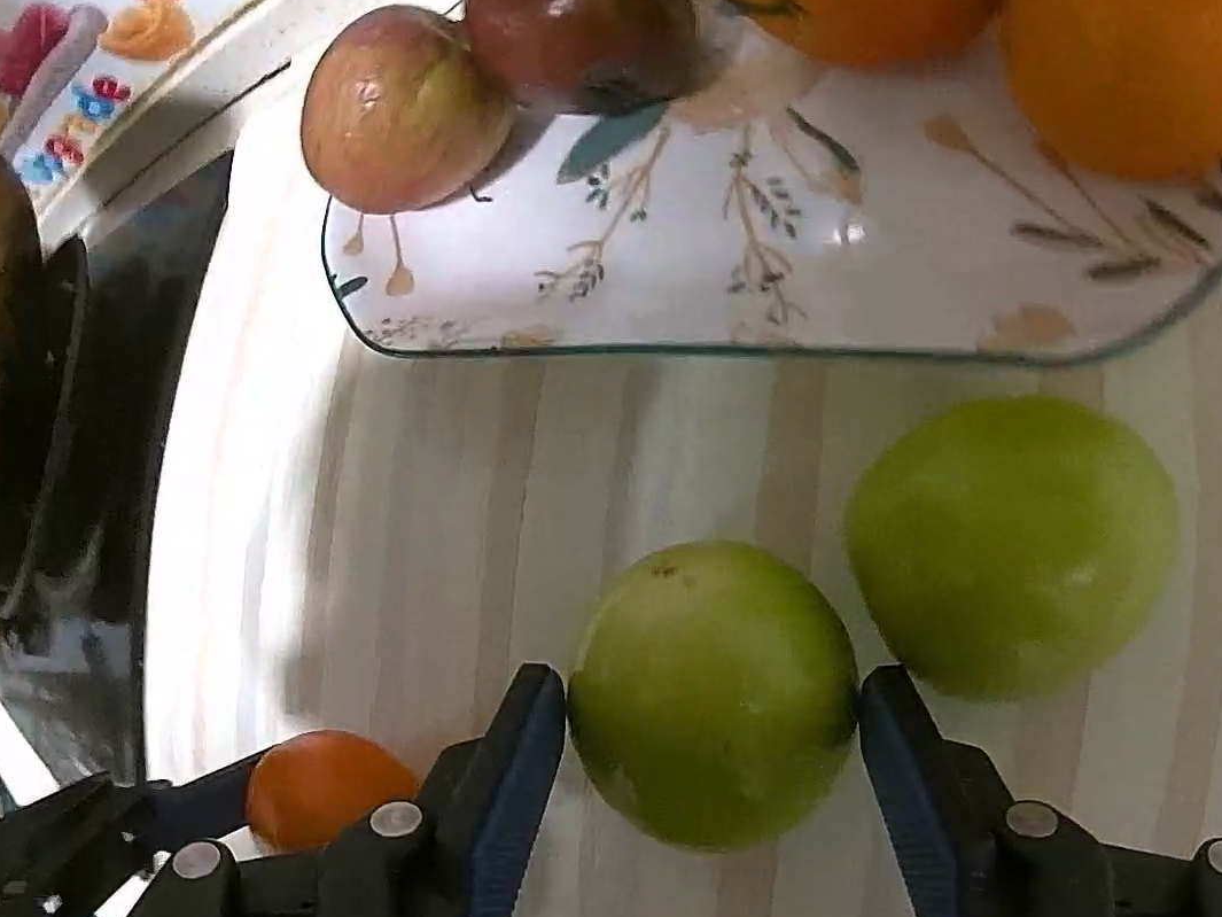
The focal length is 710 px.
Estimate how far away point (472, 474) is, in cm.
18.8
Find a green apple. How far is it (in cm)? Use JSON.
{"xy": [709, 702], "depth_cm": 10.4}
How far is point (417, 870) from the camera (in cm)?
7.0
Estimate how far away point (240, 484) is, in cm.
23.1
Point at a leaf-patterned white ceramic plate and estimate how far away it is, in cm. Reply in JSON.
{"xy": [792, 206], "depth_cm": 15.6}
